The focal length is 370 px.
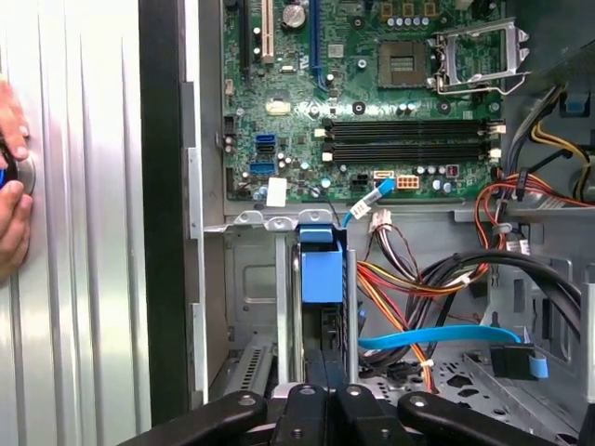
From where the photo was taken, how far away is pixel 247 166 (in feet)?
1.08

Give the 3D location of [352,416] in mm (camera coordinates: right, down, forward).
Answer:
(15, 51, 98)

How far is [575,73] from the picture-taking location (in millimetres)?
282

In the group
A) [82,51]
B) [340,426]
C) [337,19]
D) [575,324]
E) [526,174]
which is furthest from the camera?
[82,51]

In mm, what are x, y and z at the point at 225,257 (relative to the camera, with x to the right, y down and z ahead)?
(-68, 28, 347)

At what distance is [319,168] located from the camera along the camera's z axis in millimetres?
328

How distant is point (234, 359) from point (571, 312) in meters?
0.26

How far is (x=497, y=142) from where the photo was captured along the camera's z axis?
0.997ft

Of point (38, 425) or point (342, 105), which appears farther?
point (38, 425)

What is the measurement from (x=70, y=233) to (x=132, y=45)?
0.19 metres

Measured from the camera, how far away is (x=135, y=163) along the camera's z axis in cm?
35.0

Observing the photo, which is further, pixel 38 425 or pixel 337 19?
pixel 38 425

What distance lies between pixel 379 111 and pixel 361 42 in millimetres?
64

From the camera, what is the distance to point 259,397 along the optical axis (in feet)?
0.35

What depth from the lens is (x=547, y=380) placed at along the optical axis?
0.27 meters

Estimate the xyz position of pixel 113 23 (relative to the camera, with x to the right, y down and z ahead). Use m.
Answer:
(-0.174, -0.194, 0.345)

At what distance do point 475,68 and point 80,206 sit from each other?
38.7cm

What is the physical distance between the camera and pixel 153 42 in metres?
0.17

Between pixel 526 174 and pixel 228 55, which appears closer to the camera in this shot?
pixel 526 174

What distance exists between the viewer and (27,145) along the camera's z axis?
0.35m

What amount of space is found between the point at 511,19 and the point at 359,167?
0.17 meters

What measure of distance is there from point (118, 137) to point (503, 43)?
356mm

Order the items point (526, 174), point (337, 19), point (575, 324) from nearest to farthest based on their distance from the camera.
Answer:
1. point (575, 324)
2. point (526, 174)
3. point (337, 19)
